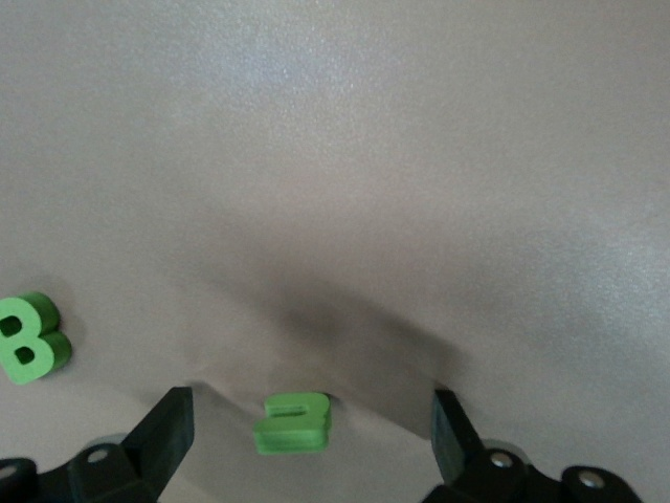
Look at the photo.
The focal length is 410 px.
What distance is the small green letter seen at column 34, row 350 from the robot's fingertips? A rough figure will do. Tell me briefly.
The small green letter seen at column 34, row 350 lies roughly 106 mm from the fingertips.
